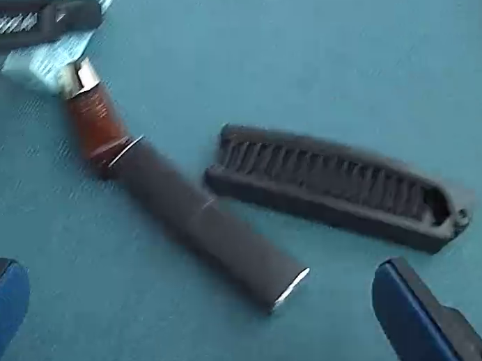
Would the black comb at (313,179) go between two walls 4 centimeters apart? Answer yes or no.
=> Yes
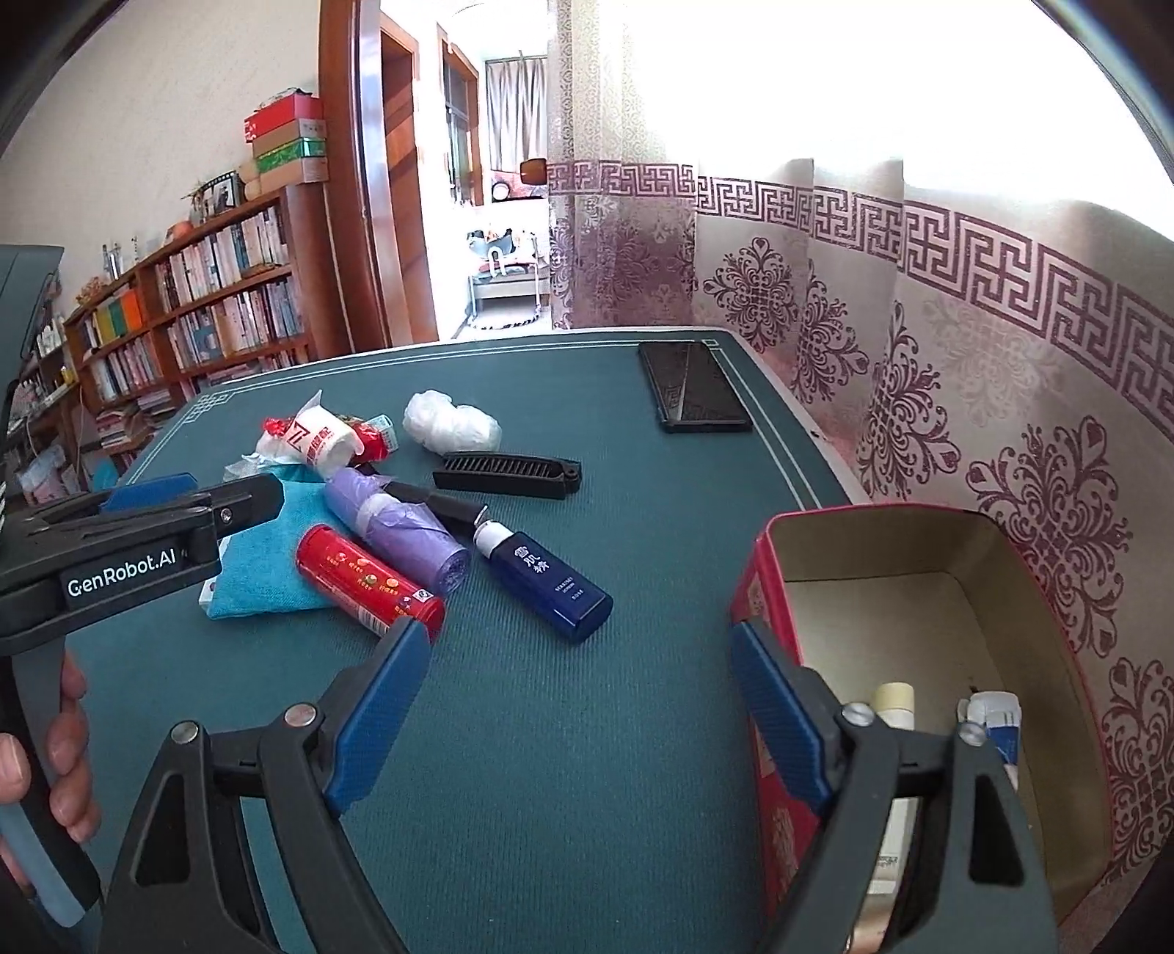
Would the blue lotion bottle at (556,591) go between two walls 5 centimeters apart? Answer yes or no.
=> Yes
